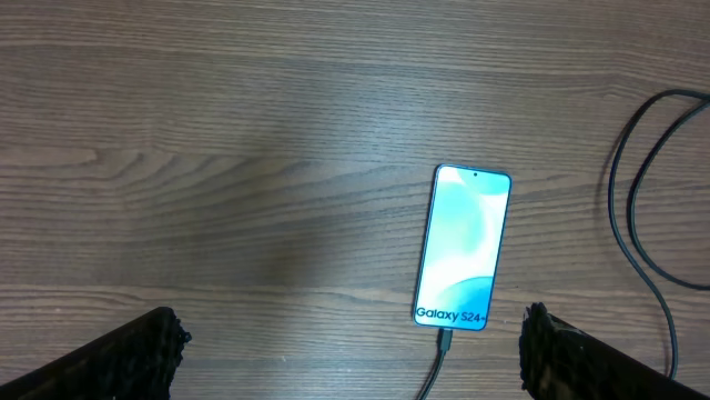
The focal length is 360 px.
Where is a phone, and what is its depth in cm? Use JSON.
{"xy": [472, 190], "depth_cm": 34.3}
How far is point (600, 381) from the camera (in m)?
0.068
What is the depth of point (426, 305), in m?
0.350
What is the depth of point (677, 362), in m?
0.383
